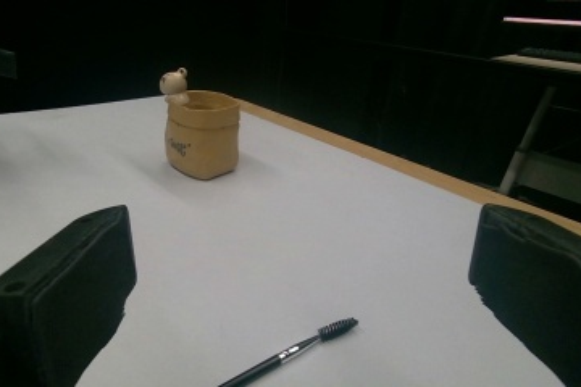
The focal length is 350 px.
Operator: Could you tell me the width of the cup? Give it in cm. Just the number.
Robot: 7.7
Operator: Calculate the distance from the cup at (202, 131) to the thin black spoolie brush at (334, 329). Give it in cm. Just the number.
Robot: 22.6
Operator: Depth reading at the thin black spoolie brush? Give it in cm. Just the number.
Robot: 21.0
